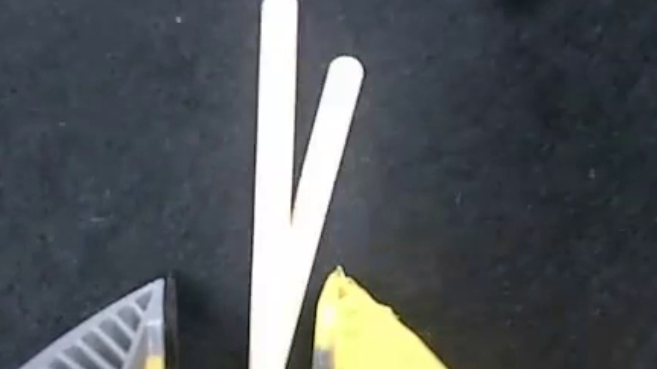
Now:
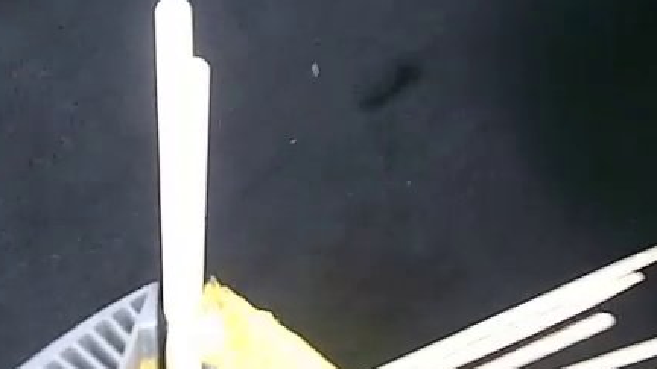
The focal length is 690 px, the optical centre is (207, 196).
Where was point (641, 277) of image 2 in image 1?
out of view
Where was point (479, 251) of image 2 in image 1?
out of view
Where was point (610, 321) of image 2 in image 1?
out of view
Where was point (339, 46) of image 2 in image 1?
out of view
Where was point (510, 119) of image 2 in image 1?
out of view
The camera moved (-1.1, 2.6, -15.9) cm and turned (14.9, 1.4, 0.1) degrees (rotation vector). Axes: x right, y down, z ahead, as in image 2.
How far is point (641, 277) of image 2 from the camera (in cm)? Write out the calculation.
Same point in image 1: out of view, so can't triangulate
Depth by eye ~ 27.1 cm
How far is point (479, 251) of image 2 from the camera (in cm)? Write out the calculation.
Same point in image 1: out of view, so can't triangulate
Depth by eye ~ 26.8 cm
